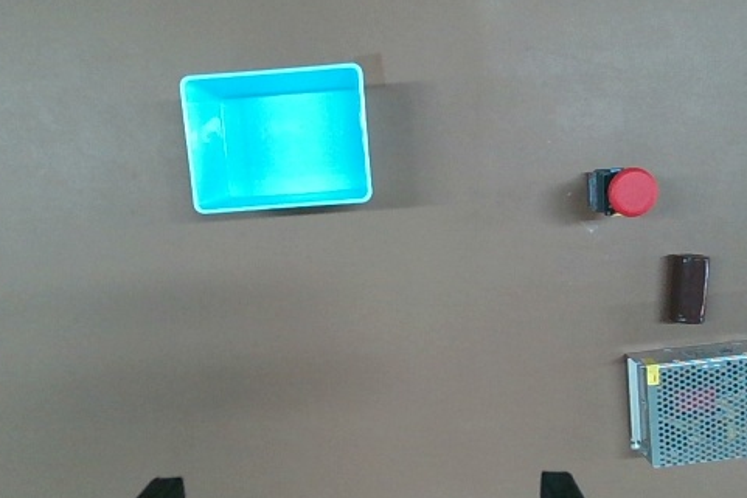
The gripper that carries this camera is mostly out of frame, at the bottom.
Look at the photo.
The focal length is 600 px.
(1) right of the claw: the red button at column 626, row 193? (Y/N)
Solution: Y.
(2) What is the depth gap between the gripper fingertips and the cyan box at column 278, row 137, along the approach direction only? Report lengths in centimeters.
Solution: Around 39.3 centimeters.
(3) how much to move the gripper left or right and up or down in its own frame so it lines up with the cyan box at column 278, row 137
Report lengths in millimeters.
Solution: Left by 104 millimeters, then up by 140 millimeters.
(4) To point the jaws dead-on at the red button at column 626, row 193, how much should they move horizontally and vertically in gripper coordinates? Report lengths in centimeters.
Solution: Right by 18.6 centimeters, then up by 8.8 centimeters.
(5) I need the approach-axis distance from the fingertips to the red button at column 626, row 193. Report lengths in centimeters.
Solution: Around 32.0 centimeters.
